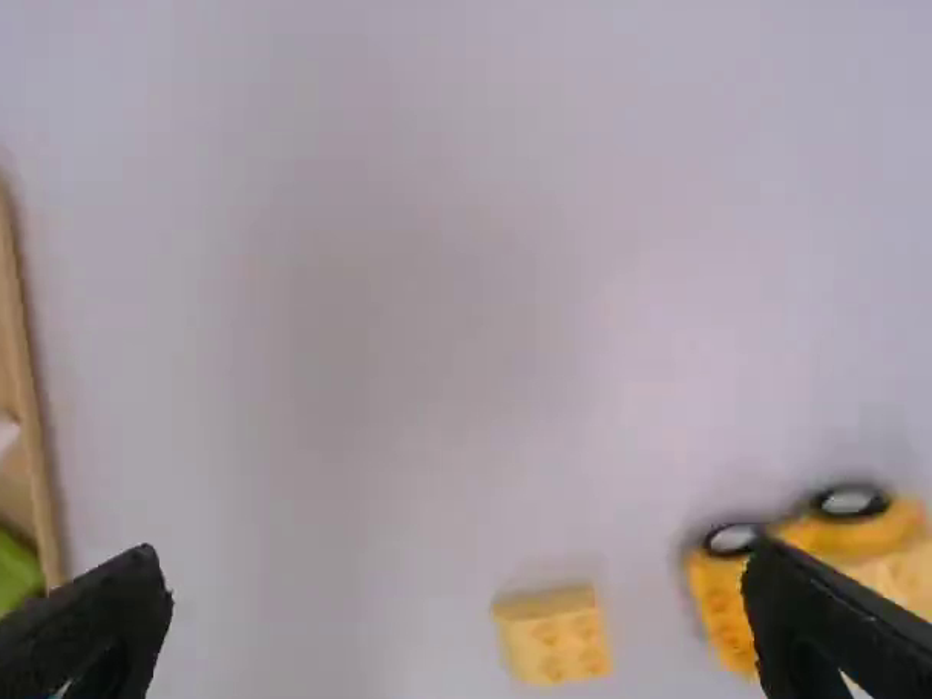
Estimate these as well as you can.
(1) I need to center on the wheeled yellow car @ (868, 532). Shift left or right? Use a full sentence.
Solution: Relative to my fingers, the wheeled yellow car @ (868, 532) is on my right.
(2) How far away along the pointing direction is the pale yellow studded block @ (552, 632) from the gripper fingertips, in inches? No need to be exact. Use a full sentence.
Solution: The gripper's remaining advance to be level with the pale yellow studded block @ (552, 632) is 4 in.
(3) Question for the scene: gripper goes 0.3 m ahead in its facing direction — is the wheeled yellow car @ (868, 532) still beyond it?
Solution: no
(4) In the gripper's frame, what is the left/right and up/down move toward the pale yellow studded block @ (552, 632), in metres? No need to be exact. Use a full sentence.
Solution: In the end effector's frame, pointing the fingers straight at the pale yellow studded block @ (552, 632) calls for a shift of 0.04 m to the right and 0.15 m down.
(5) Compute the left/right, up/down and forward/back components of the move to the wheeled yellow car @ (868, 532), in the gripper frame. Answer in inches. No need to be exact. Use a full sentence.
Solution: In the end effector's own frame, reaching the wheeled yellow car @ (868, 532) takes a move of 7 in to the right, 4 in down and 4 in forward.
